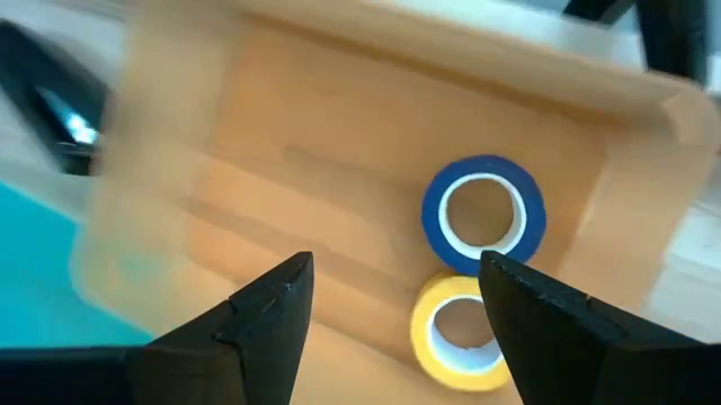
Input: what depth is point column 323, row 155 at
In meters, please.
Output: 0.231 meters
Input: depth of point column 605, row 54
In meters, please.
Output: 0.191 meters
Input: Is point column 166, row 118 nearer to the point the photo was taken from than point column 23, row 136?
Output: yes
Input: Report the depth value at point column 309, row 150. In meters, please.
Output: 0.233 meters
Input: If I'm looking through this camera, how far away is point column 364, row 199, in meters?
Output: 0.227 meters
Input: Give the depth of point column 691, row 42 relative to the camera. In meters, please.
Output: 0.143 meters
